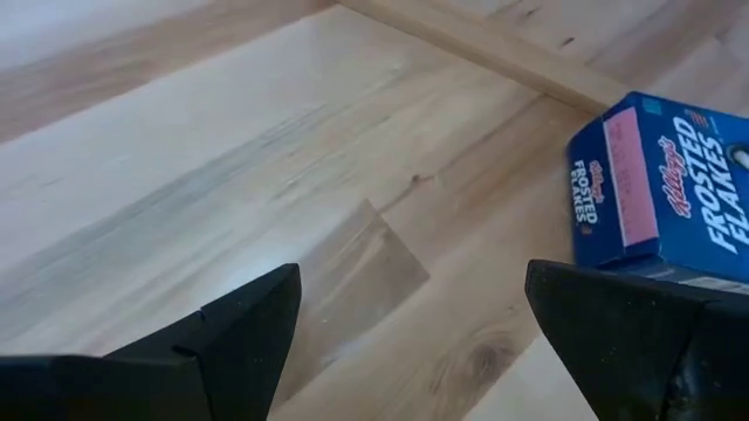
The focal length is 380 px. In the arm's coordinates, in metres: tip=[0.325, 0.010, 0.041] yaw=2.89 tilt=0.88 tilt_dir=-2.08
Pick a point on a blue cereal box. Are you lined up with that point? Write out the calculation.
Blue cereal box: pixel (659, 156)
Going straight down, the gripper lands at: (377, 310)
Gap right in the image ≈ 0.094 m
Gap up in the image ≈ 0.050 m
Image right, in the arm's axes = (cos(yaw), sin(yaw)) = (cos(2.89), sin(2.89)) = (-0.969, 0.249)
Image up, in the arm's axes = (-sin(yaw), cos(yaw)) = (-0.249, -0.969)
Move = gap right * image right + gap up * image up = 0.094 * (-0.969, 0.249) + 0.050 * (-0.249, -0.969) = (-0.104, -0.025) m
New position = tip + move = (0.325, 0.010) + (-0.104, -0.025) = (0.221, -0.015) m
Distance to move = sqrt((-0.104)^2 + (-0.025)^2) = 0.107 m
Lined up (within 0.02 m)? 0.107 >= 0.02, so no
